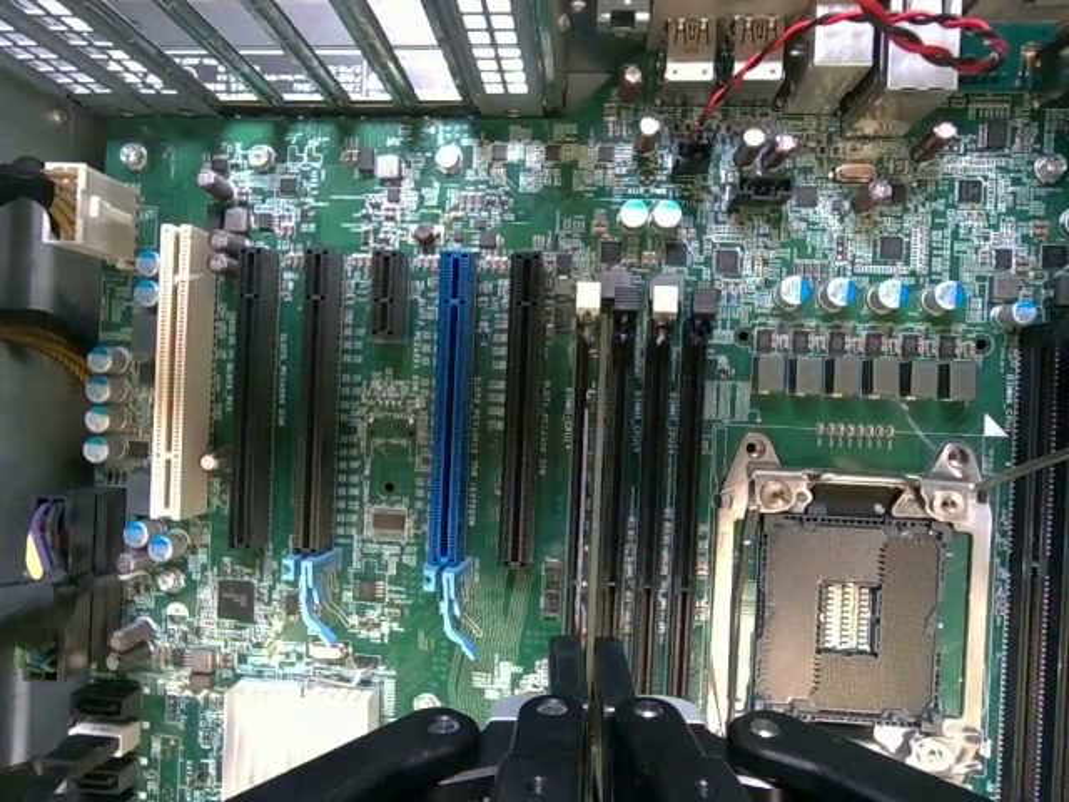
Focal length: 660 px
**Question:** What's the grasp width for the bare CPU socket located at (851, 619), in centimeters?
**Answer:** 4.9 cm

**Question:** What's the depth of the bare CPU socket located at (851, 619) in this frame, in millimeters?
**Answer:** 187 mm

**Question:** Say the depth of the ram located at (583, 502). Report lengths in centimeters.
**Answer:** 19.3 cm

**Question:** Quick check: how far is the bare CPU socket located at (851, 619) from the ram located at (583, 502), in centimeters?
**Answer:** 8.3 cm

